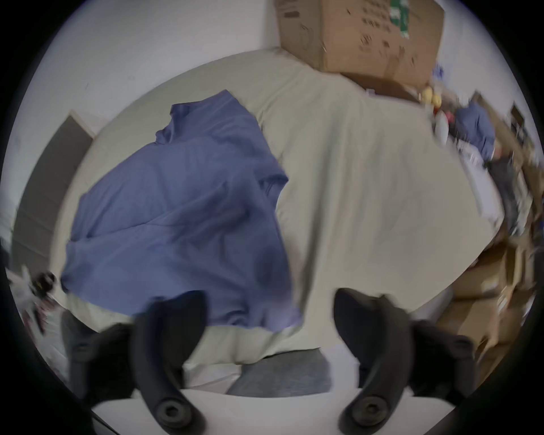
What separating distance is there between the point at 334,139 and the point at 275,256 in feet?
0.678

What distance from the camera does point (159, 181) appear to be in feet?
0.773

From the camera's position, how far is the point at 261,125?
25.7cm

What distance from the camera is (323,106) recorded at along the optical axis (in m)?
0.270

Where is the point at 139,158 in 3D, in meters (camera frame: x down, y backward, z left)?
(-0.136, -0.269, 0.299)

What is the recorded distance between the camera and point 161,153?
26.2cm

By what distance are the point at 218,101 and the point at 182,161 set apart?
0.196 meters

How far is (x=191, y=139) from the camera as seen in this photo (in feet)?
0.870

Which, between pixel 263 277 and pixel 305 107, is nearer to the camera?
pixel 263 277

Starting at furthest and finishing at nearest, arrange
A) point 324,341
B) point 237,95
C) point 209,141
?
1. point 237,95
2. point 209,141
3. point 324,341

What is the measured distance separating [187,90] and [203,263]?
56.3 centimetres

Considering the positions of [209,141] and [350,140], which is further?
[209,141]

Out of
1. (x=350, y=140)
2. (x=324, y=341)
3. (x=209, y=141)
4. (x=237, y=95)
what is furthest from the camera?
(x=237, y=95)

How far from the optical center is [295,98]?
28.6 cm

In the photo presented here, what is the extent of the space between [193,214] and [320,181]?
17.6 cm

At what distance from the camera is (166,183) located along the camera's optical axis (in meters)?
0.232

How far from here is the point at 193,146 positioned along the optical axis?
0.256 meters

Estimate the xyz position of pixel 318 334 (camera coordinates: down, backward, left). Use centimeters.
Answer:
(13.6, -15.0, -5.4)

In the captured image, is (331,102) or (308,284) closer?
(308,284)

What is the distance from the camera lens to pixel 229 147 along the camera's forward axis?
0.800 feet

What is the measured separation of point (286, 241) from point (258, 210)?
0.167 feet

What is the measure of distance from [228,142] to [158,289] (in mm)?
265

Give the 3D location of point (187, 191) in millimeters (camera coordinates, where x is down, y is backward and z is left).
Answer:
(-40, -220, 126)
